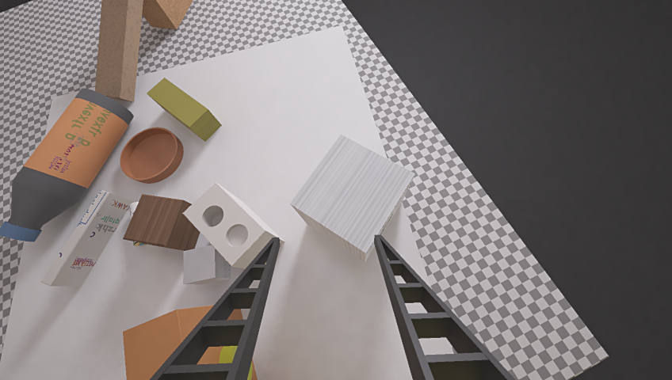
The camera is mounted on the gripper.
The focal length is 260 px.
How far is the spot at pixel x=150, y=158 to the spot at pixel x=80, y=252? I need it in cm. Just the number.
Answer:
12.6
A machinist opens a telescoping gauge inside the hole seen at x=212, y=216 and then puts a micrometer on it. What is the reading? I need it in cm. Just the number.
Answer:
2.0
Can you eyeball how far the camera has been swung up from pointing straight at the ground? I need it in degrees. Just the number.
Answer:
21
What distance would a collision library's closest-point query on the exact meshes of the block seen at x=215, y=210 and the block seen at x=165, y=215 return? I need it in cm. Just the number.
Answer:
1.7
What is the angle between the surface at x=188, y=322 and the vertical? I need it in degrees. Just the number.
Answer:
0
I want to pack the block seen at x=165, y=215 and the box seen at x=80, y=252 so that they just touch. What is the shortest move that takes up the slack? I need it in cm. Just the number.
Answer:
5.2
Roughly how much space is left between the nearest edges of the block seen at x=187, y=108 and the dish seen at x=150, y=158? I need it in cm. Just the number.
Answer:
1.7
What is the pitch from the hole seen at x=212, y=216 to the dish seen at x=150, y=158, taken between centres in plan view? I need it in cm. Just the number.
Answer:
16.0
